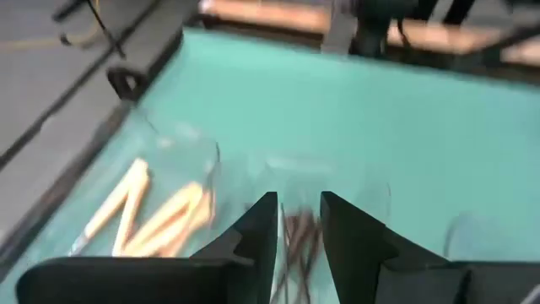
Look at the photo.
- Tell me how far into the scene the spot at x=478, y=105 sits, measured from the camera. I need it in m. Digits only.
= 0.444
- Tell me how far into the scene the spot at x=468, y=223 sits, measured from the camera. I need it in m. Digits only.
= 0.340
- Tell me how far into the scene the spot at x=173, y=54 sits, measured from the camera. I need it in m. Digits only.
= 0.528
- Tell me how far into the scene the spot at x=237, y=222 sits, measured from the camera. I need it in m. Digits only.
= 0.076
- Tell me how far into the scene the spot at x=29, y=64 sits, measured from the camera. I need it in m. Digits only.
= 1.904
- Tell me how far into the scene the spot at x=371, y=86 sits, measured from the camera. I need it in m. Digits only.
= 0.475
